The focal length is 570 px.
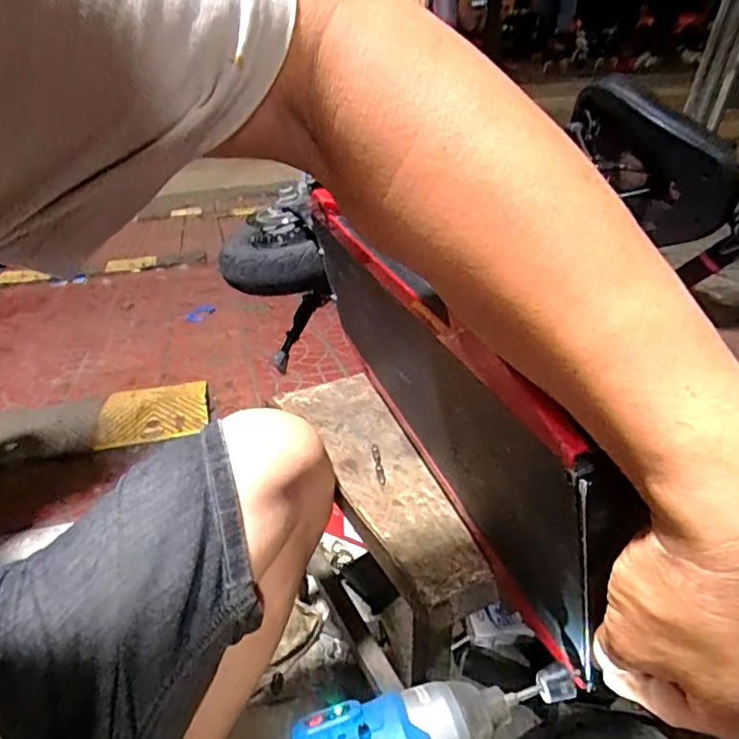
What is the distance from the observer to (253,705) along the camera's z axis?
2.377 ft

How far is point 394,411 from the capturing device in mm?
625

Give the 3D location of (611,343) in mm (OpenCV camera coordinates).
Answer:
(83, -9, 196)

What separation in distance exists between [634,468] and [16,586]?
444 mm

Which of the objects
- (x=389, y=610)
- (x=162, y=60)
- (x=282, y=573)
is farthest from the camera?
(x=389, y=610)

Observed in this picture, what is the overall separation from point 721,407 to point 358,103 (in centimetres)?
16.5

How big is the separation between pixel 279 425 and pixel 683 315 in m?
0.35

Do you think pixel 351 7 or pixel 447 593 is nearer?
pixel 351 7

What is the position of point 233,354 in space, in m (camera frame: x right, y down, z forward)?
(-0.434, -0.047, 1.808)

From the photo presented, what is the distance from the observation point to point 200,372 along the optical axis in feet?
5.54

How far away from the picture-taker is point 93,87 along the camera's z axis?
0.19 m

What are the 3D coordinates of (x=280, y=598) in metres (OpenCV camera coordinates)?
(-0.077, 0.199, 0.494)

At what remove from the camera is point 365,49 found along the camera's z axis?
0.21 meters

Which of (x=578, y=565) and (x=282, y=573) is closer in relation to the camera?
(x=578, y=565)

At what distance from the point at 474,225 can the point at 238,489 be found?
0.32m

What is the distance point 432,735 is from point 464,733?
0.70 inches

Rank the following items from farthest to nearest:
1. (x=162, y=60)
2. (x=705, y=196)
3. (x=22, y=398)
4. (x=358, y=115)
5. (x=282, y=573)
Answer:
(x=22, y=398) > (x=705, y=196) > (x=282, y=573) > (x=358, y=115) > (x=162, y=60)

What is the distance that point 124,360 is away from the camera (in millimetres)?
1724

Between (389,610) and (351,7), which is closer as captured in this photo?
(351,7)

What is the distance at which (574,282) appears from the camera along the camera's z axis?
0.644ft

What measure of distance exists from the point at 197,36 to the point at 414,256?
4.34 inches

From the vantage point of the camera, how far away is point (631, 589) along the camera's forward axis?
226 millimetres

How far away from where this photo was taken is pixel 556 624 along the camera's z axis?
0.34 m
